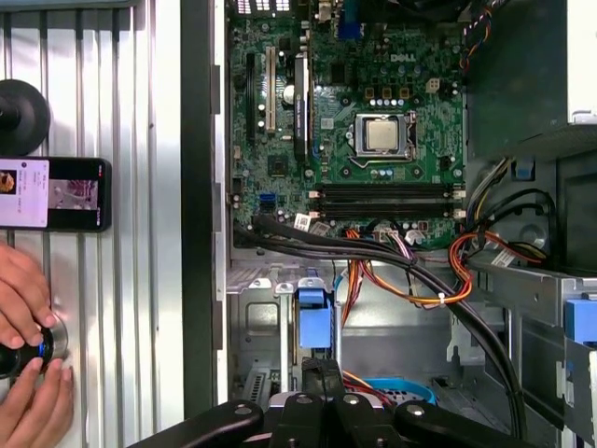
### Estimate the distance between the camera and point x=96, y=281.
40.4 centimetres

### From where the camera is, is point x=78, y=368 the more distant one compared to point x=202, y=357?
Yep

### Tell me the distance between point x=504, y=52 and the phone at x=52, y=194.
46.6 centimetres

